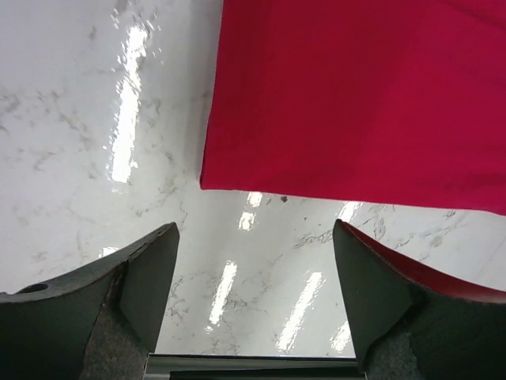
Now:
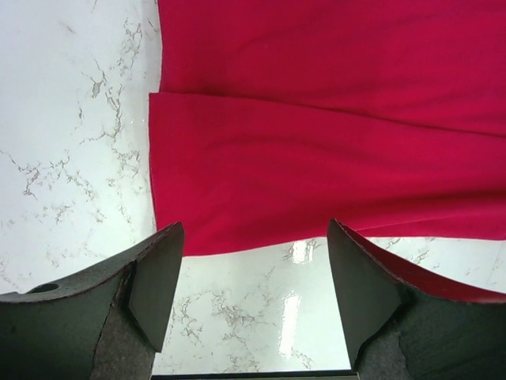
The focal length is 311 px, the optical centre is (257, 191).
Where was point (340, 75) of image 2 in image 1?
[411, 61]
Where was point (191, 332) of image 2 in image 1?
[176, 313]
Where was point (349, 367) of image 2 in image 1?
[323, 356]
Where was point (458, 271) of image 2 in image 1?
hidden
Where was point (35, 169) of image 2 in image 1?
[14, 96]
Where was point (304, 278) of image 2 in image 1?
[309, 269]
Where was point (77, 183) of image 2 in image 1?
[72, 125]
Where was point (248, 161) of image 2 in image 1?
[289, 137]
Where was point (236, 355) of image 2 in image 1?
[218, 339]
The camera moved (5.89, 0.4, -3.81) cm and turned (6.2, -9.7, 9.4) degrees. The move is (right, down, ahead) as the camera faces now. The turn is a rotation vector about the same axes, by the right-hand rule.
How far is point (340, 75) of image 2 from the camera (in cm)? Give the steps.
Same point in image 1: (411, 61)
Lens distortion: small
Corrected for the turn = (411, 61) rotated by (-6.2, 9.7, -9.4) degrees = (451, 60)
Shift in x = 451 - 340 = 111 px
Pixels from centre = 451 - 257 = 194 px
Depth = (focal length * move right - pixels from centre * move ahead) / shift = (311 * 5.89 - 194 * (-3.81)) / 111 = (1831.79 - (-739.14)) / 111 = 2570.93 / 111 = 23.2 cm
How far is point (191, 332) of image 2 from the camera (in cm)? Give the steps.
Same point in image 1: (176, 313)
Lens distortion: small
Corrected for the turn = (176, 313) rotated by (-6.2, 9.7, -9.4) degrees = (252, 358)
Shift in x = 252 - 191 = 61 px
Pixels from centre = 252 - 257 = -5 px
Depth = (focal length * move right - pixels from centre * move ahead) / shift = (311 * 5.89 - (-5) * (-3.81)) / 61 = (1831.79 - 19.05) / 61 = 1812.74 / 61 = 29.7 cm
